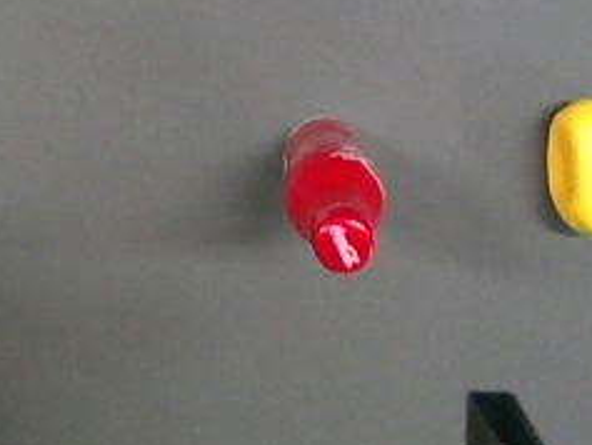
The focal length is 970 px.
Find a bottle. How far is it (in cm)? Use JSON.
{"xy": [333, 186], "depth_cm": 47.8}
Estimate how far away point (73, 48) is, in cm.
61.0
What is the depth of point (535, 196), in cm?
61.7
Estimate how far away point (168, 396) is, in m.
0.637
